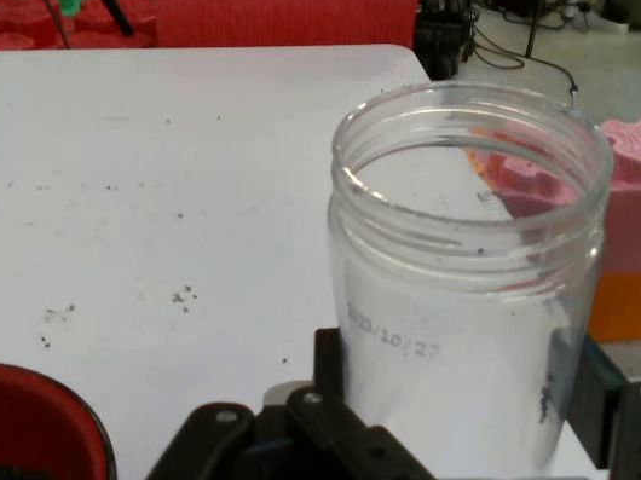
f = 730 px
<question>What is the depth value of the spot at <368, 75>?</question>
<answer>28.8in</answer>
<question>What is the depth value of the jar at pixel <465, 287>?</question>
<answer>5.5in</answer>
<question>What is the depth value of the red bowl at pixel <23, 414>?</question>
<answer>12.4in</answer>
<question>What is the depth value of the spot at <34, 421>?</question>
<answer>12.4in</answer>
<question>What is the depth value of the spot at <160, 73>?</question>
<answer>28.6in</answer>
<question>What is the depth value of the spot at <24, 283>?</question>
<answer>18.0in</answer>
